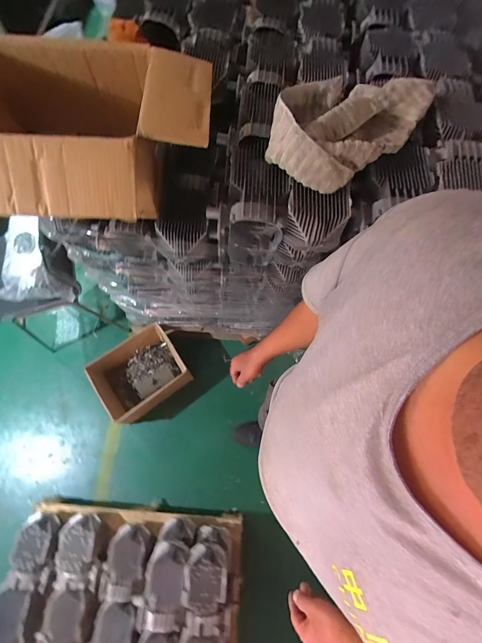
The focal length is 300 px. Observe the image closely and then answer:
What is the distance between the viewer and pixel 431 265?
0.671 feet

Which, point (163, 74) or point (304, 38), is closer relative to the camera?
point (163, 74)

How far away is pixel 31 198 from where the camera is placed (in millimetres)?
528

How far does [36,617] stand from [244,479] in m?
0.83

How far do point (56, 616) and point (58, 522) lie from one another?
27.6cm

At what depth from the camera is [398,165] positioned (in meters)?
0.60

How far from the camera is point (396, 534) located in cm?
19.5

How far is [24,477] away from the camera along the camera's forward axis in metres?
1.36

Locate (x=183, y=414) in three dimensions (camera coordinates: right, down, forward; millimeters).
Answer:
(-273, 441, 1431)

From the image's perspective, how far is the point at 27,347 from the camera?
1.50 meters

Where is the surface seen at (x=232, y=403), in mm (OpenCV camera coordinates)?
(-41, 400, 1464)

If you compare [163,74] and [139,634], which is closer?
[163,74]

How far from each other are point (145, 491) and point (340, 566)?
1304mm

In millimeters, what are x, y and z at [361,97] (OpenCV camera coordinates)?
(250, -464, 625)

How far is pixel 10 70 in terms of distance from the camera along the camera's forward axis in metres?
0.63

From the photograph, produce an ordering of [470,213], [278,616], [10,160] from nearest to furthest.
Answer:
1. [470,213]
2. [10,160]
3. [278,616]

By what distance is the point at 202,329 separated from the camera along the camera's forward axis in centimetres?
146.6

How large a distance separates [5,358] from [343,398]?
1743mm

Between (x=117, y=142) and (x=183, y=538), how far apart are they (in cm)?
118.0

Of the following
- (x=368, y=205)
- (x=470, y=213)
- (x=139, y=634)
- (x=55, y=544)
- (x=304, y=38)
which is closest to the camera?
(x=470, y=213)

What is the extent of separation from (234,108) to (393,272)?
73.8 centimetres

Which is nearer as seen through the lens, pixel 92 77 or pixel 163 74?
pixel 163 74

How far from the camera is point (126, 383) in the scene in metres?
1.42
